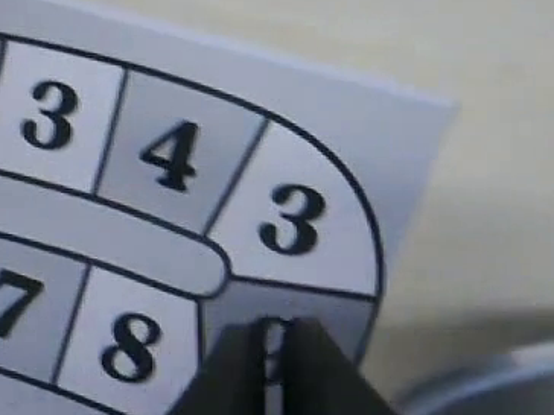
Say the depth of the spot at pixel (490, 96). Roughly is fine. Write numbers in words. Two hundred twenty-three millimetres.
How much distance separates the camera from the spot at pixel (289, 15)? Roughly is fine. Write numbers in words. Two hundred thirty-three millimetres.
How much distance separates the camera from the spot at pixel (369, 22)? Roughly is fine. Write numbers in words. Two hundred twenty-nine millimetres.
